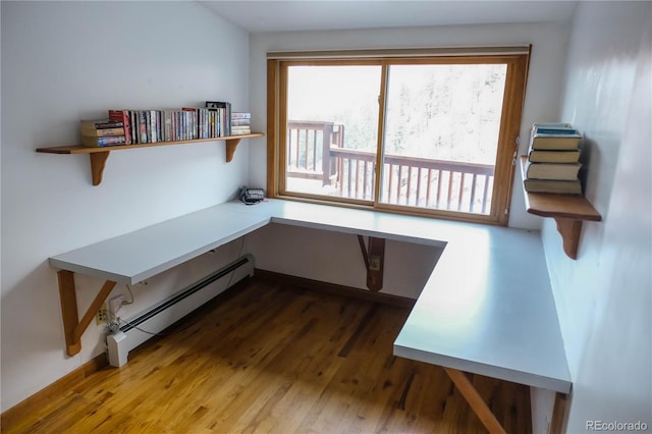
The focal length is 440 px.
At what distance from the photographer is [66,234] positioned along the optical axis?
7.07 ft

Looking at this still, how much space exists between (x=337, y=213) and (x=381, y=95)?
89 centimetres

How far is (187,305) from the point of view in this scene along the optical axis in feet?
10.0

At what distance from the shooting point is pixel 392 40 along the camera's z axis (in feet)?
9.59

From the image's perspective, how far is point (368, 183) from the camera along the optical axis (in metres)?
3.32

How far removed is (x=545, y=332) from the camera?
157 cm

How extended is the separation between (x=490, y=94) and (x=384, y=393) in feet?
6.44

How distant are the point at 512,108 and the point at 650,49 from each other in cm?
190

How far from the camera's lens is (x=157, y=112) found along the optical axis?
7.93 feet

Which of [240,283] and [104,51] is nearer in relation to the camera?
[104,51]

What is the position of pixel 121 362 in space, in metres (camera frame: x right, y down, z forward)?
(-1.16, 0.82, 2.47)

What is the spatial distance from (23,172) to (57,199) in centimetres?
21

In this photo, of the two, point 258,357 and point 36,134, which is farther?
point 258,357

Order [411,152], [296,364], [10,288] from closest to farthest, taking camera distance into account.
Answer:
[10,288] → [296,364] → [411,152]

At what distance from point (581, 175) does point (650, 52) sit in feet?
2.17

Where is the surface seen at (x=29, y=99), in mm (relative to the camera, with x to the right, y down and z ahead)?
(-1293, -512, 1900)

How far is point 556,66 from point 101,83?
254 cm

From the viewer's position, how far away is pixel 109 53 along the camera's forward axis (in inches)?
88.1

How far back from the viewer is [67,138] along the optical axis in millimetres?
2094

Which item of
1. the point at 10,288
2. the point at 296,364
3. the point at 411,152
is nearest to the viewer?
the point at 10,288

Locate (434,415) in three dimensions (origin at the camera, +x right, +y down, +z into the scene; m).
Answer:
(0.55, 1.00, 2.20)

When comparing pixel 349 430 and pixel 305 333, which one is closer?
pixel 349 430

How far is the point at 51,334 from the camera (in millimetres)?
2162
